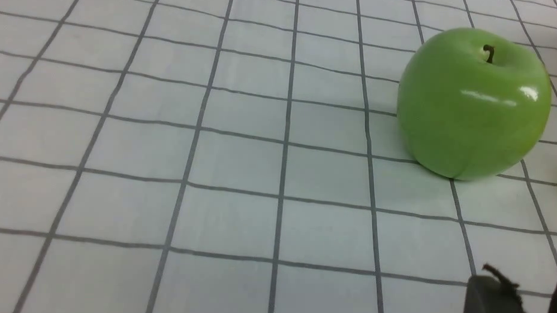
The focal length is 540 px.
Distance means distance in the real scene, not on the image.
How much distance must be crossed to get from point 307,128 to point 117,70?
0.374 feet

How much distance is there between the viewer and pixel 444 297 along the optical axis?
0.785ft

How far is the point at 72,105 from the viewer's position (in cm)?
29.4

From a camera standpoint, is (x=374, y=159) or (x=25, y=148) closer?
(x=25, y=148)

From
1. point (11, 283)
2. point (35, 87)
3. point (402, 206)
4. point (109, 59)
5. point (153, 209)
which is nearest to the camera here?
point (11, 283)

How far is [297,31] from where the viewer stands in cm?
38.5

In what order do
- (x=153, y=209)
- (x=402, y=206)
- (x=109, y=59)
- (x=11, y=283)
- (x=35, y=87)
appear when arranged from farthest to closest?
(x=109, y=59) > (x=35, y=87) > (x=402, y=206) > (x=153, y=209) > (x=11, y=283)

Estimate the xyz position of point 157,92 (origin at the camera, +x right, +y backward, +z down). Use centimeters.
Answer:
(-6.8, -31.2, -3.6)

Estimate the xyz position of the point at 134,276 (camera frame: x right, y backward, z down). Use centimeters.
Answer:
(-5.9, -22.5, 5.0)

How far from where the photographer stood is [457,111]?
0.855 ft

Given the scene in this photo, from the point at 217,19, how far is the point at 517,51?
0.652ft

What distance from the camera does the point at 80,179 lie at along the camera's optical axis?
0.259 metres

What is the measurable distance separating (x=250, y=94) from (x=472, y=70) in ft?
0.422

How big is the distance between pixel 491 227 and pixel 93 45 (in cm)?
25.0

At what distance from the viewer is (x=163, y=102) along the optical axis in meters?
0.308

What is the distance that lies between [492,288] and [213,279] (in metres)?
0.147

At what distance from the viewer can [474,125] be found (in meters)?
0.261

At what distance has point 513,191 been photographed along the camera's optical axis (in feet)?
0.980

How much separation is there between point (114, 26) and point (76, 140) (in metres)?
0.106

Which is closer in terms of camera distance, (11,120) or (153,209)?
(153,209)

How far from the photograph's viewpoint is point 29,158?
26.3 cm

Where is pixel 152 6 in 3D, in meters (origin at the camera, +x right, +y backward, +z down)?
(-0.084, -0.377, -0.100)

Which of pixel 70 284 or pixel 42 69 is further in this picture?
pixel 42 69
